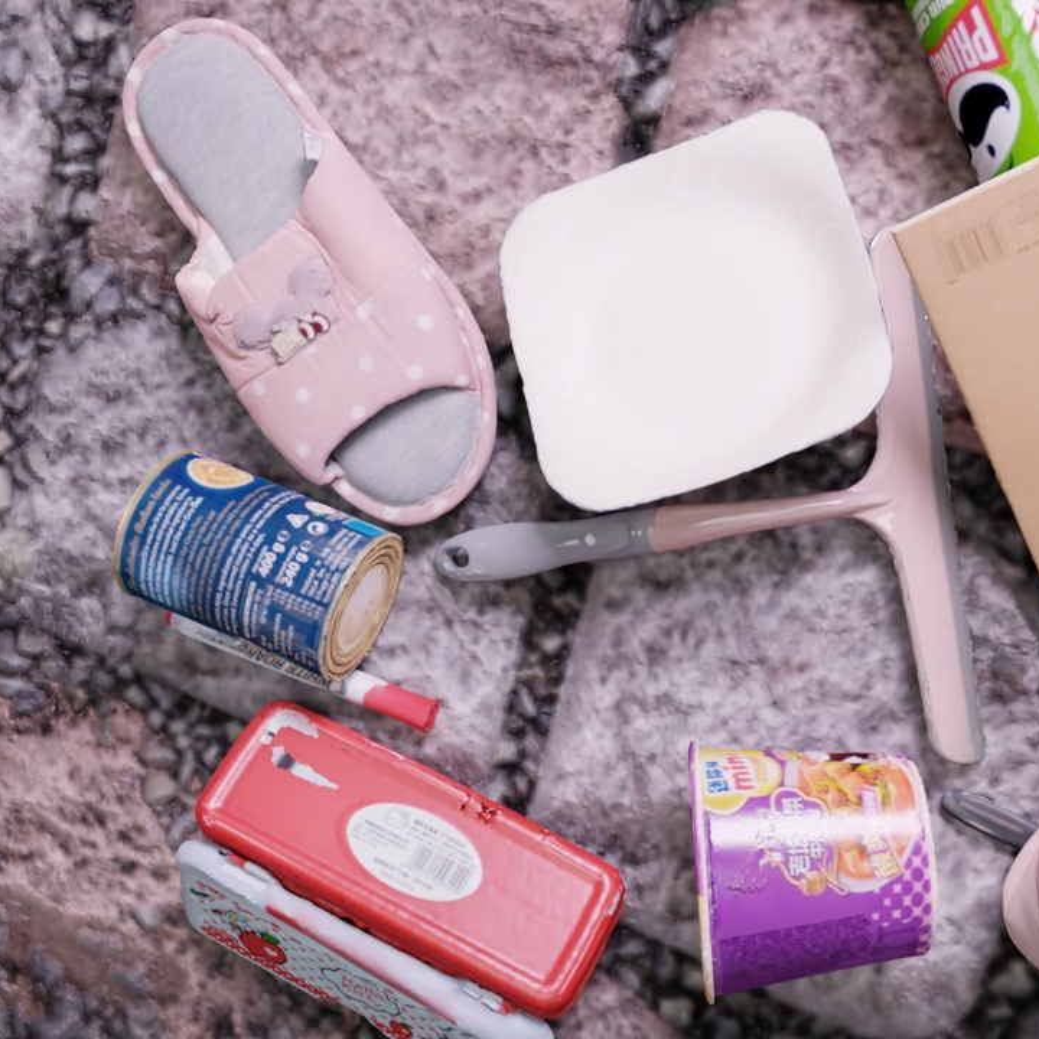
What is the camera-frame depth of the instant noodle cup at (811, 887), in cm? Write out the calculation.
Edges: (710, 748), (710, 1000)
Actual size across the view ≈ 10.9 cm
Size in pixels = 1000 − 748 = 252 px
Focal length ≈ 1320 px
Distance = focal length × actual size / size in pixels = 1320 × 10.9 / 252 = 57.1 cm
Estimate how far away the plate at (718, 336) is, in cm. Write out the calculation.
Edges: (522, 387), (871, 260)
Actual size across the view ≈ 16.6 cm
Size in pixels = √((871 − 522)² + (387 − 260)²) = 371 px
Distance = focal length × actual size / size in pixels = 1320 × 16.6 / 371 = 59.1 cm
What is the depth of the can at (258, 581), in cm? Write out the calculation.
Edges: (126, 506), (385, 618)
Actual size across the view ≈ 13.3 cm
Size in pixels = √((385 − 126)² + (618 − 506)²) = 282 px
Distance = focal length × actual size / size in pixels = 1320 × 13.3 / 282 = 62.3 cm
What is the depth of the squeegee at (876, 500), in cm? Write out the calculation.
Edges: (437, 555), (957, 555)
Actual size across the view ≈ 23.8 cm
Size in pixels = 957 − 437 = 520 px
Distance = focal length × actual size / size in pixels = 1320 × 23.8 / 520 = 60.4 cm
